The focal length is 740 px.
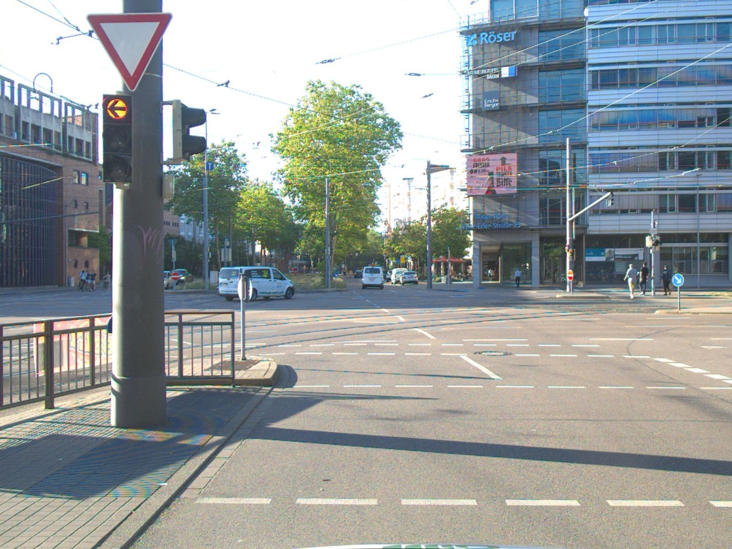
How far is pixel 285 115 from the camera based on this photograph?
249 feet

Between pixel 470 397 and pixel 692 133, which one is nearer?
pixel 470 397

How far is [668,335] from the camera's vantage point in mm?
17553

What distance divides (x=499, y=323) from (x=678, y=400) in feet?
42.0

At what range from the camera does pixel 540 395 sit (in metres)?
9.26

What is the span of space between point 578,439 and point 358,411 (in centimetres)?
246

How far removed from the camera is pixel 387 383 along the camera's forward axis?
10.4 meters

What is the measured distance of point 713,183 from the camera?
57.8m

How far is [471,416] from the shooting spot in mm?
8124

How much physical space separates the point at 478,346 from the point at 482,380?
4.74 meters

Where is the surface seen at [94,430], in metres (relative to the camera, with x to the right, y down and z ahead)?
(-2.62, 1.44, 7.30)

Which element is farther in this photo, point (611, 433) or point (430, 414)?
point (430, 414)

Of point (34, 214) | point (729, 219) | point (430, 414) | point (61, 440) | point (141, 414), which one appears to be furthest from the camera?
point (34, 214)

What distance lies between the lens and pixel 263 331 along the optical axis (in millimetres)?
20009

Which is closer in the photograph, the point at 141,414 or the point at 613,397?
the point at 141,414

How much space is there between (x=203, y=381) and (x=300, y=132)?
191 feet

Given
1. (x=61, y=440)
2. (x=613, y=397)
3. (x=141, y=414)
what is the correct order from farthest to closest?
1. (x=613, y=397)
2. (x=141, y=414)
3. (x=61, y=440)

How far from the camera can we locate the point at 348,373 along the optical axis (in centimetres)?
1133

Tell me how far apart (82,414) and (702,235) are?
196ft

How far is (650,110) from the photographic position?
5866 cm

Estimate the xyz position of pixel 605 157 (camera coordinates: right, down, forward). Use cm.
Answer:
(1957, -913, 5944)

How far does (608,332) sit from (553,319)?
14.9 feet

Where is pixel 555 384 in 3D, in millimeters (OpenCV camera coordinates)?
(2616, 1456, 10111)
